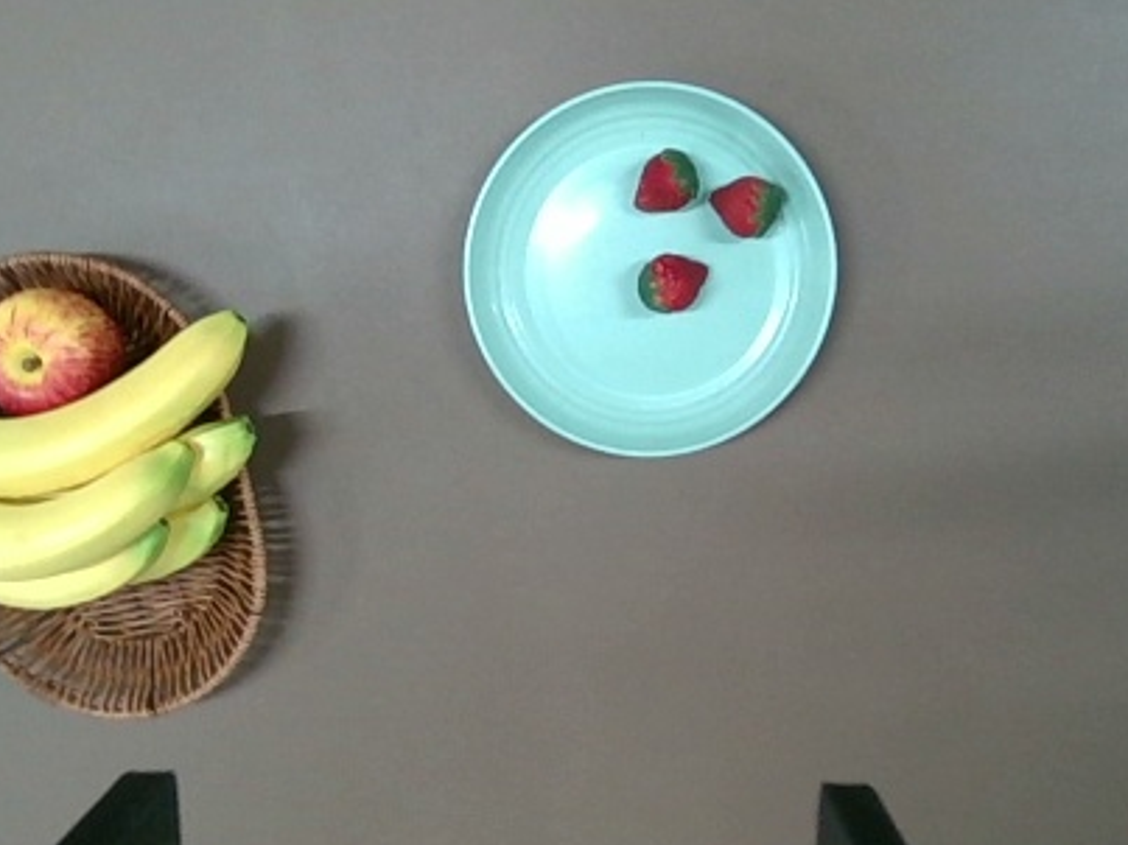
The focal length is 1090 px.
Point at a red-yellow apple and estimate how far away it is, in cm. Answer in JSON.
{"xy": [46, 345], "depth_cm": 57.6}
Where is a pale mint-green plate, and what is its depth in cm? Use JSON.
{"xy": [605, 353], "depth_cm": 61.1}
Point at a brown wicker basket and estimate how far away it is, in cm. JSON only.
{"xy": [124, 633], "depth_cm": 67.0}
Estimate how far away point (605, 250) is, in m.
0.601
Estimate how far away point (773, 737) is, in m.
0.644
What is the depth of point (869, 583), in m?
0.621
